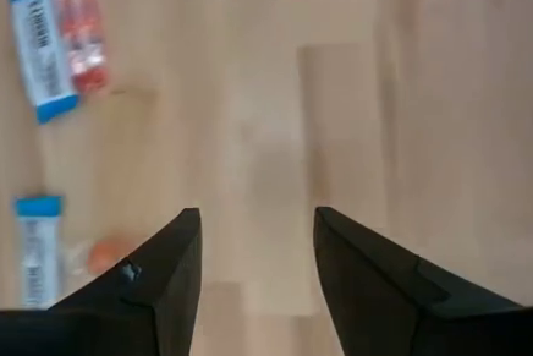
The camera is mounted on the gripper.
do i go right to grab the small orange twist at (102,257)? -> No
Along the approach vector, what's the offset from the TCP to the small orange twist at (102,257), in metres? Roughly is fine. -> The small orange twist at (102,257) is 0.13 m ahead.
